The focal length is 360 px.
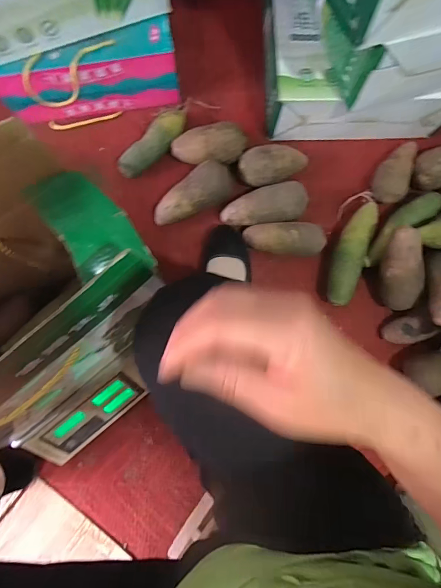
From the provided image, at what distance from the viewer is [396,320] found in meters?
0.703

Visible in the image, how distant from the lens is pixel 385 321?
715mm

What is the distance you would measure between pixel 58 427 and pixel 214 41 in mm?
822

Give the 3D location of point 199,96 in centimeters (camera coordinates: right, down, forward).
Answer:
(-4.5, -41.7, 75.3)

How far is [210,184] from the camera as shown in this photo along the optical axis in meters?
0.687

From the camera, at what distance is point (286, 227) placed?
2.226 ft

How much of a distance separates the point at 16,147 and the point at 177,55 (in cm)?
57.6

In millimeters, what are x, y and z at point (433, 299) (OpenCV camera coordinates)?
(375, 10, 627)

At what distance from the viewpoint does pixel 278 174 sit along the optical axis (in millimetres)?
707

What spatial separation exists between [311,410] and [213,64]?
798 mm

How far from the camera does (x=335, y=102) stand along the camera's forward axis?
0.640m

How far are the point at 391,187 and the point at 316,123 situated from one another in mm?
189

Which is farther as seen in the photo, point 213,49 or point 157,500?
point 213,49

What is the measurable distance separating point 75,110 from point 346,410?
31.94 inches

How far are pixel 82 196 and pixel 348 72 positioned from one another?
1.619ft

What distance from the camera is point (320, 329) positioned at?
18.2 cm

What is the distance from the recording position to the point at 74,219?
1.069 ft

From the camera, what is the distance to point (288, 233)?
2.210 ft

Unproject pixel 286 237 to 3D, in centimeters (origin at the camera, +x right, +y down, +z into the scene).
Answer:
(12.6, -10.7, 67.4)

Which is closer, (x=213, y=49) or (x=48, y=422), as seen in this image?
(x=48, y=422)

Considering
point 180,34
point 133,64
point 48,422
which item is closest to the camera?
point 48,422

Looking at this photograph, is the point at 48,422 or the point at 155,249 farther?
the point at 155,249

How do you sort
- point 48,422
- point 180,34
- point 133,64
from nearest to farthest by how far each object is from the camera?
point 48,422 < point 133,64 < point 180,34
